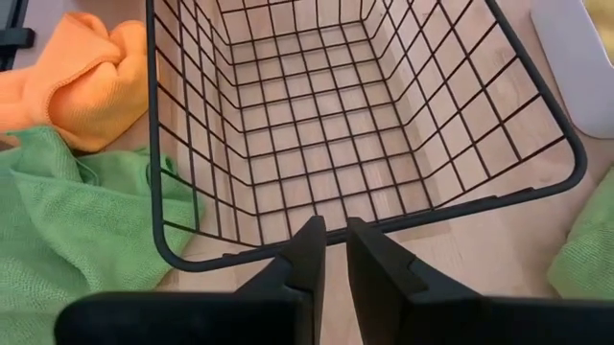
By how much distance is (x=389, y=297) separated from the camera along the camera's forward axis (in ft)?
0.222

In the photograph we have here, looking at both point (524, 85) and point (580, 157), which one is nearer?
point (580, 157)

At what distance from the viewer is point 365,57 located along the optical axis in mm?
337

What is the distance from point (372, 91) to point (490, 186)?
14.5cm

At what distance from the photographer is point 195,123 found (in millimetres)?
313

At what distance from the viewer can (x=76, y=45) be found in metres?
0.283

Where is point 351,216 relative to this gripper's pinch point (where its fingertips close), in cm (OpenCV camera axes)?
(2.7, 1.9, 16.7)

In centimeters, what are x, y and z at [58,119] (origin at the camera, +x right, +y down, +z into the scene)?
(-21.4, -4.7, 26.3)

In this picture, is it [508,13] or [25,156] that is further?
[508,13]

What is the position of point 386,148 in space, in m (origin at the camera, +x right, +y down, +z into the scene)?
(0.074, -0.025, 0.298)

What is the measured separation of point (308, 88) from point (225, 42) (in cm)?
11.2

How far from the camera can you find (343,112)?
12.31 inches

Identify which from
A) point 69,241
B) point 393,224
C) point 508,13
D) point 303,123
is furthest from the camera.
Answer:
point 508,13

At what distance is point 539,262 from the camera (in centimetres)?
25.8

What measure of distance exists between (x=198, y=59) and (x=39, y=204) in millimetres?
200

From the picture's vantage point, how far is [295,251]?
0.076 meters

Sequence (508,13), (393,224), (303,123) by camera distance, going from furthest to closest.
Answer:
1. (508,13)
2. (303,123)
3. (393,224)

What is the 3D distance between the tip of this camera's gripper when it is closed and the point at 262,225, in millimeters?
176

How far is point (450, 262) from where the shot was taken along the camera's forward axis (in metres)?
0.259

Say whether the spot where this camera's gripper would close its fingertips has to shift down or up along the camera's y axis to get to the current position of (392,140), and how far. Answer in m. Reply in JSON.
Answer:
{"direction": "up", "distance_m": 0.051}

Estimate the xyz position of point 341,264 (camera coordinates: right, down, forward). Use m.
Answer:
(0.027, 0.075, 0.261)

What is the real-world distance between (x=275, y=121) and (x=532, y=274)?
0.263 metres

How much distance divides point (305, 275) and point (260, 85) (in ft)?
0.952

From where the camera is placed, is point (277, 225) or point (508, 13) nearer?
point (277, 225)

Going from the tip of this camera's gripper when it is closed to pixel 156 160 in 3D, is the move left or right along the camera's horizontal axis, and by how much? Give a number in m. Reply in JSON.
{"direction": "left", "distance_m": 0.090}

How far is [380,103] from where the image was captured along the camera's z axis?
31.7 centimetres

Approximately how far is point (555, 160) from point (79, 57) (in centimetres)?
44.6
